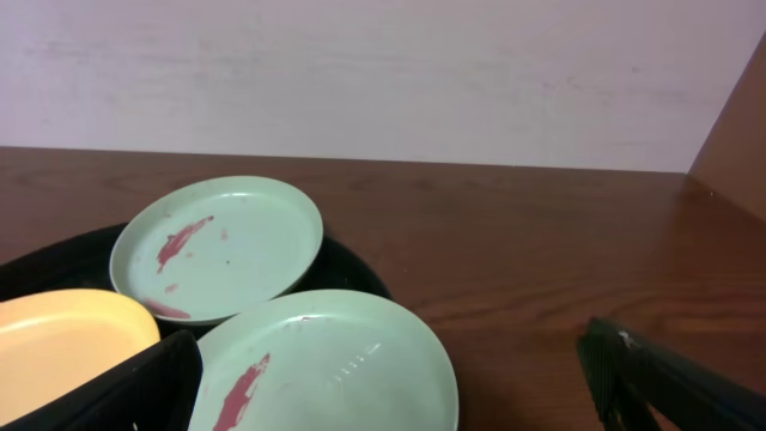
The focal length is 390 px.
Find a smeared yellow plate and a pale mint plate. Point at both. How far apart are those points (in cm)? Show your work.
Smeared yellow plate: at (73, 331), depth ≈ 28.5 cm
Pale mint plate: at (217, 249), depth ≈ 36.3 cm
Gap in the image plane ≈ 9.2 cm
Depth gap = 36.3 − 28.5 = 7.8 cm
Distance = √(gap in the image plane² + depth gap²) = √(9.2² + 7.8²) = 12.1 cm
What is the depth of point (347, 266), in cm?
35.4
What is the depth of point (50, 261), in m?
0.340
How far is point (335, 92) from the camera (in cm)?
53.1
